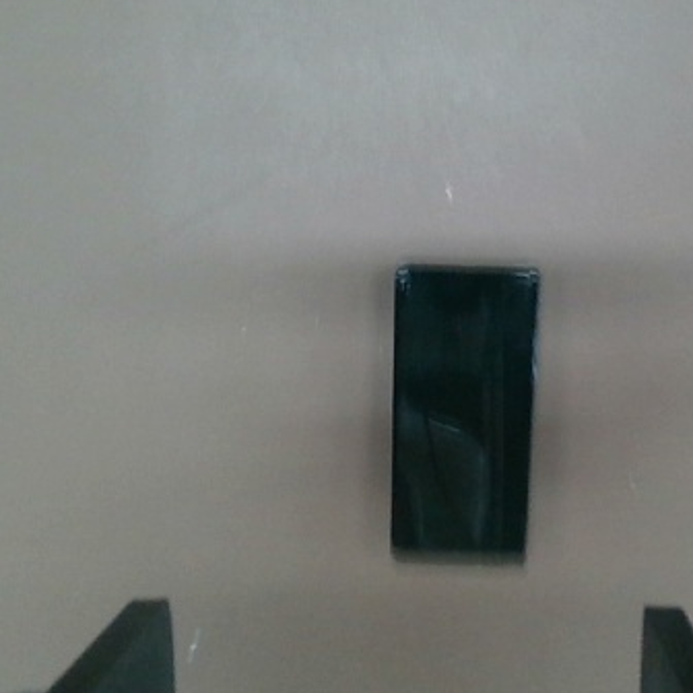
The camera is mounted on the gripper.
Distance, please: fingertips to the phone seen at (463,411). Measure in inches. Leave out the unit.
9.3
